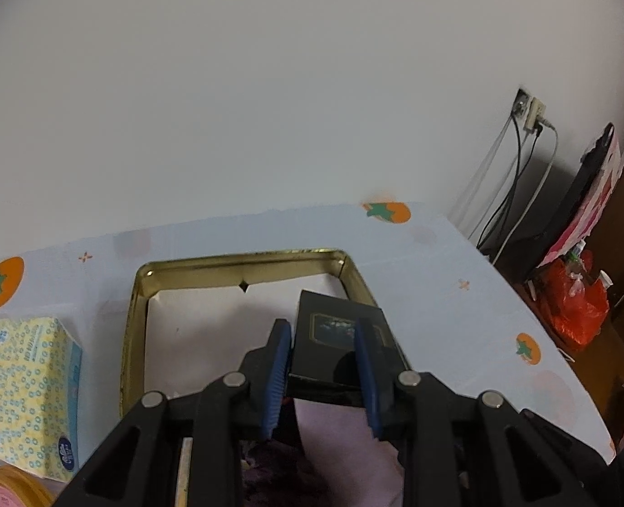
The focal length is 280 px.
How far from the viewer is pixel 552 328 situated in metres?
0.561

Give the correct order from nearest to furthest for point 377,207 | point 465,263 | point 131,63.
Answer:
point 131,63
point 465,263
point 377,207

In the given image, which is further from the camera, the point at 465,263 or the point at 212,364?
the point at 465,263

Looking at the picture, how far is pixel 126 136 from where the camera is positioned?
0.232m

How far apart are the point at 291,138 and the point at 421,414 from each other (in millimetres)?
322

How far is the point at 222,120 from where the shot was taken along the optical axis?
270 millimetres

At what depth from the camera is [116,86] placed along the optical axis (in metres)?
0.189

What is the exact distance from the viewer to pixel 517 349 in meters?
0.251

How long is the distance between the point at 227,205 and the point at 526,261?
0.758 meters

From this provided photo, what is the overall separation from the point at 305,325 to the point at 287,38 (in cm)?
28.1

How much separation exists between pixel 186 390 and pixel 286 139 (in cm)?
28.8

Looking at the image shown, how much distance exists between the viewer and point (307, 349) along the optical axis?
0.363 ft

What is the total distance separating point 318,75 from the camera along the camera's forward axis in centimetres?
27.2

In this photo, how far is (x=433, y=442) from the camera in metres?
0.050

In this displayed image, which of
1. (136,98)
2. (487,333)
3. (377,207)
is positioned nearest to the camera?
(136,98)

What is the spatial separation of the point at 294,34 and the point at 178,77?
0.128 metres

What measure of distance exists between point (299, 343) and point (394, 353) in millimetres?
41

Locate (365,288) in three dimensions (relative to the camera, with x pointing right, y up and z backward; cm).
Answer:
(4.5, -2.9, -23.0)

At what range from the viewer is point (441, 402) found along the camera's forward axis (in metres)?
0.064

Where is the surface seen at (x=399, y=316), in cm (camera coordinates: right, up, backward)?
(9.1, -6.5, -27.3)

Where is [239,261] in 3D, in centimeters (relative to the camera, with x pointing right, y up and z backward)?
(-6.5, -0.7, -24.4)

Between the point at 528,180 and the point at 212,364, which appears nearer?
the point at 212,364

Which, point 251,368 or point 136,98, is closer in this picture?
point 251,368
